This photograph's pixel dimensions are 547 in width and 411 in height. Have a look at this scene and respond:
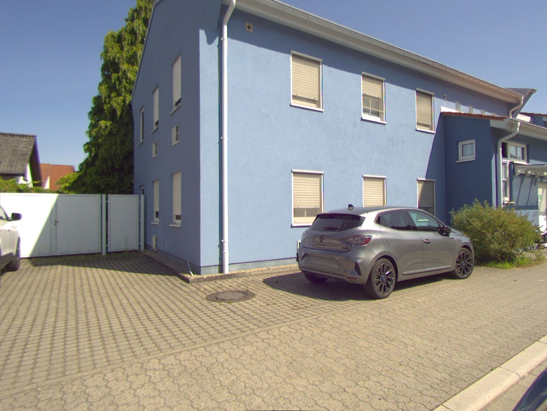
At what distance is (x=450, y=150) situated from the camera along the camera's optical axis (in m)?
11.1

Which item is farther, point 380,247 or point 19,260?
point 19,260

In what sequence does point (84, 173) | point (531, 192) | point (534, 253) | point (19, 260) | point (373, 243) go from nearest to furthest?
point (373, 243), point (19, 260), point (534, 253), point (531, 192), point (84, 173)

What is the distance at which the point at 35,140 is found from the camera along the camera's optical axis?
23.8 meters

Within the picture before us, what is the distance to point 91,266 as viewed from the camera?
828 cm

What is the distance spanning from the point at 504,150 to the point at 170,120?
389 inches

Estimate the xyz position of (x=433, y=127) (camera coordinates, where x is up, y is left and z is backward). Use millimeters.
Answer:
(2473, -5254, -10986)

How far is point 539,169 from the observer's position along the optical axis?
37.3 feet

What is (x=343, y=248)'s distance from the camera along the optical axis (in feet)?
17.5

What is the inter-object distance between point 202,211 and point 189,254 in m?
1.20

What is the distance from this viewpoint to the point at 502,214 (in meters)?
8.18

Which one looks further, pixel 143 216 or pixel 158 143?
pixel 143 216

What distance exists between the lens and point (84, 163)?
48.8ft

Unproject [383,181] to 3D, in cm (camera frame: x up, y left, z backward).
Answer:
(67, -315, -966)

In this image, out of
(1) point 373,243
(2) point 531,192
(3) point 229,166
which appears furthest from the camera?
(2) point 531,192

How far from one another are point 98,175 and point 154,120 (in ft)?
17.1

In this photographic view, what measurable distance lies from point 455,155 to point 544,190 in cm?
420

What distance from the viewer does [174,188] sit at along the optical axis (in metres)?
8.85

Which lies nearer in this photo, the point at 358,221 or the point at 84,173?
the point at 358,221

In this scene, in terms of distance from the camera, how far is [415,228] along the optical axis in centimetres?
592

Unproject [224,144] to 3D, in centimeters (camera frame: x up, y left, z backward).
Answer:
(123, 103, -705)

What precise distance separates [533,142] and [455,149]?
2.91 metres

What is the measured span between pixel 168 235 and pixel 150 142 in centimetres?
356
